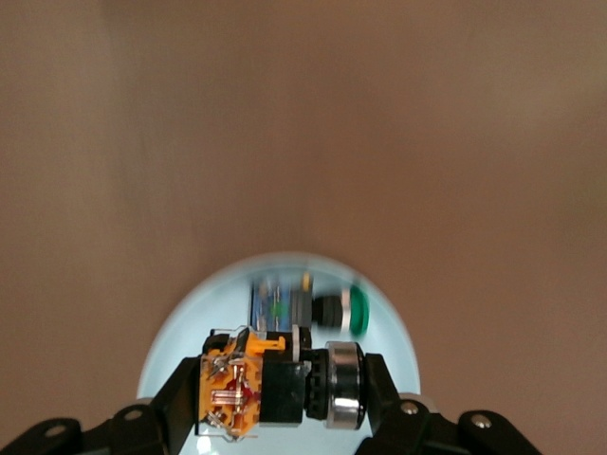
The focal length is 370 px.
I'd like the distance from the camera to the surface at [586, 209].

Somewhere near 13.6 inches.

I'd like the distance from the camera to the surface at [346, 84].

Somewhere near 12.1 inches.

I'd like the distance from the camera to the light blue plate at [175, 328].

Somewhere near 9.1 inches.

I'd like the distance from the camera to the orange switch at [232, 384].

Somewhere near 5.4 inches.

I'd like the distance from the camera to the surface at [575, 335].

Somewhere near 12.5 inches.

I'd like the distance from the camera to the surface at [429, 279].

Somewhere near 11.6 inches.

